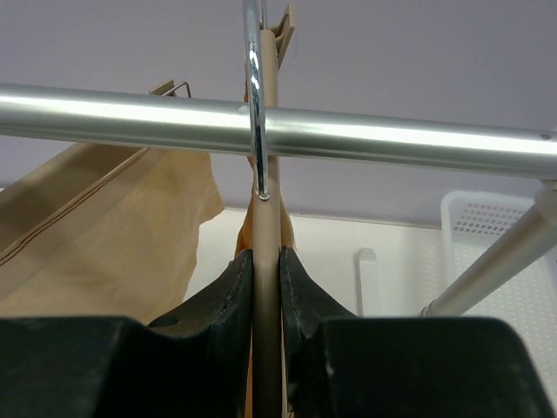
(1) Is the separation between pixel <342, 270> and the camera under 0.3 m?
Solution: No.
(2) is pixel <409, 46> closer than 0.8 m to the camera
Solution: Yes.
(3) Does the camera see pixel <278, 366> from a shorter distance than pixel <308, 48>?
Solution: Yes.
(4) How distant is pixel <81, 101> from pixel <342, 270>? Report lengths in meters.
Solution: Around 0.518 m.
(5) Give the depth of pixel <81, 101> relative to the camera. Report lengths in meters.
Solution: Around 0.125 m.
